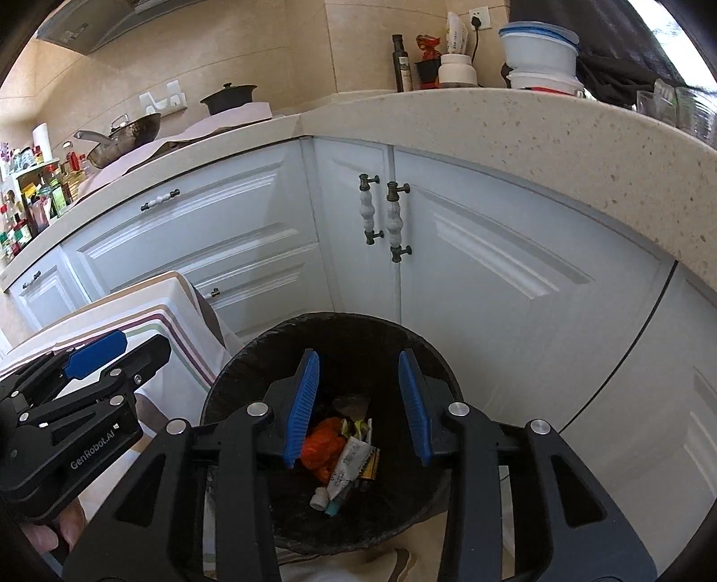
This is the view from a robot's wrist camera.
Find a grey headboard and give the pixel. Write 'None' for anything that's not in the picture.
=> None
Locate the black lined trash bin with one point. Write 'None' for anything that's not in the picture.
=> (332,318)
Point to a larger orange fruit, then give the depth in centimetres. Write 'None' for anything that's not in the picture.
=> None
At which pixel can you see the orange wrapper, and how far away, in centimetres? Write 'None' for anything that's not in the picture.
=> (325,443), 33 centimetres
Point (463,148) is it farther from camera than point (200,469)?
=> Yes.
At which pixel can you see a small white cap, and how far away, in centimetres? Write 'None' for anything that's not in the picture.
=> (319,497), 29 centimetres
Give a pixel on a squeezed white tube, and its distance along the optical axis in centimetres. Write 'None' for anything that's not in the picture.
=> (350,461), 31 centimetres
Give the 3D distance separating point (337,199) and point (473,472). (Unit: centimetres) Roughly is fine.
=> Approximately 63 centimetres.
